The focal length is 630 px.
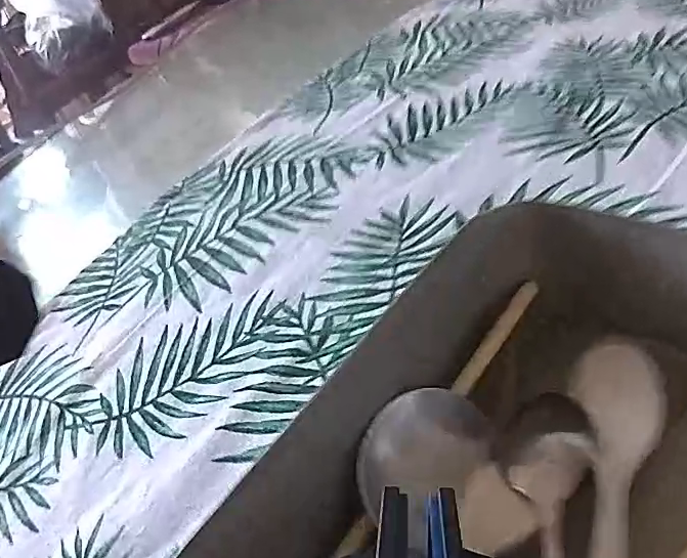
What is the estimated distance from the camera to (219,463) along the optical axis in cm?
23.4

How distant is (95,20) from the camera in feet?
5.153

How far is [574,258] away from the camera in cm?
19.6

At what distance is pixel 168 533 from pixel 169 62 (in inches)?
26.38

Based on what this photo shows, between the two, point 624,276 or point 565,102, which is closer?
point 624,276

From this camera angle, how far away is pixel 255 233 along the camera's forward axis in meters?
0.347

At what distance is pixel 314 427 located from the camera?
0.167 m

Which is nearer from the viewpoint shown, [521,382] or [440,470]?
[440,470]

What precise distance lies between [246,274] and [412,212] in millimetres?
90

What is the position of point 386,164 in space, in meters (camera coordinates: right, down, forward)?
(0.023, -0.065, 0.353)

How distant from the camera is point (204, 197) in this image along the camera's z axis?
0.409 meters

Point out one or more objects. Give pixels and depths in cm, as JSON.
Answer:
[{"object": "white spoon", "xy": [618, 392], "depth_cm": 17.4}, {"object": "grey rectangular tray", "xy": [618, 248], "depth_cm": 18.3}, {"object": "metal spoon", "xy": [423, 438], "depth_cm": 17.3}]

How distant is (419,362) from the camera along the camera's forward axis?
0.190 meters

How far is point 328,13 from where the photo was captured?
656 mm

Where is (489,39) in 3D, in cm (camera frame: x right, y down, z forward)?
(10.7, -18.6, 45.1)

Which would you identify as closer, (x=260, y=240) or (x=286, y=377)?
(x=286, y=377)

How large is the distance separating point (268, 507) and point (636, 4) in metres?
0.463

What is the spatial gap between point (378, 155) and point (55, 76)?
60.74 inches
